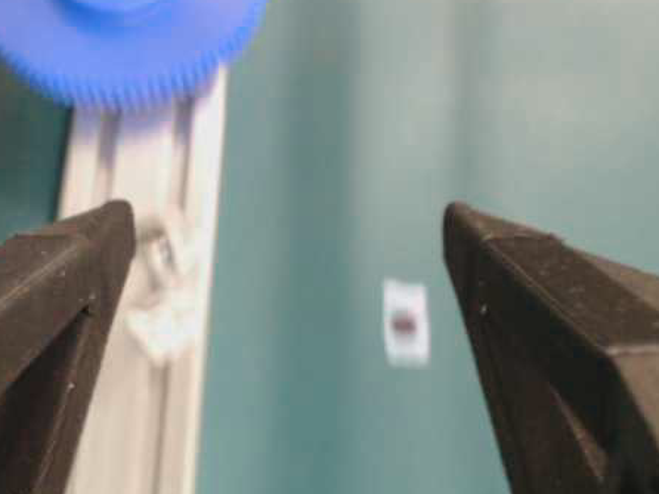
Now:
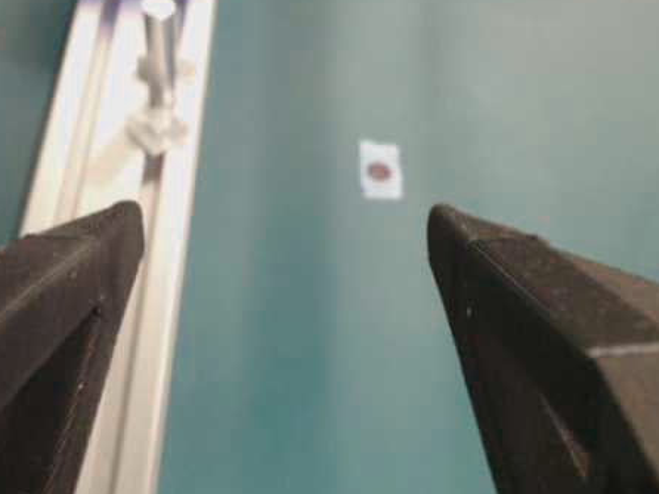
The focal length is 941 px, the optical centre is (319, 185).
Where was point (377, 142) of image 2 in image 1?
[402, 284]
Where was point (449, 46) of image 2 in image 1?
[487, 143]
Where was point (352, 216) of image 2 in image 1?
[376, 390]
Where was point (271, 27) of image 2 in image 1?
[287, 129]
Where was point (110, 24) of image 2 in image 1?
[107, 166]
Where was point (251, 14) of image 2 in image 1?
[265, 112]
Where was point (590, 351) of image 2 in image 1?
on the gripper
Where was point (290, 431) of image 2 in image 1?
out of view
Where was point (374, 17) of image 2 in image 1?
[403, 105]
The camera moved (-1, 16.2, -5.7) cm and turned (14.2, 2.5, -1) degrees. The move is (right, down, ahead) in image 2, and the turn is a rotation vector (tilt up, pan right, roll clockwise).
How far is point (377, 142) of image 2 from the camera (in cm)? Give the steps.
Same point in image 1: (402, 284)
Lens distortion: small
With the camera's turn undone = (402, 284) rotated by (-14.2, -2.5, 1) degrees = (360, 532)
Parallax in y = 532 − 142 = 390 px
Pixels from centre = 532 − 185 = 347 px
Depth = (focal length × move down − pixels from centre × move ahead) ÷ parallax = (941 × 16.2 − 347 × (-5.7)) ÷ 390 = (15244.2 − (-1977.9)) ÷ 390 = 17222.1 ÷ 390 = 44.2 cm
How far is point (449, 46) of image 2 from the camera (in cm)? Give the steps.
Same point in image 1: (487, 143)
Lens distortion: small
With the camera's turn undone = (487, 143) rotated by (-14.2, -2.5, 1) degrees = (446, 381)
Parallax in y = 381 − 46 = 335 px
Pixels from centre = 381 − 185 = 196 px
Depth = (focal length × move down − pixels from centre × move ahead) ÷ parallax = (941 × 16.2 − 196 × (-5.7)) ÷ 335 = (15244.2 − (-1117.2)) ÷ 335 = 16361.4 ÷ 335 = 48.8 cm
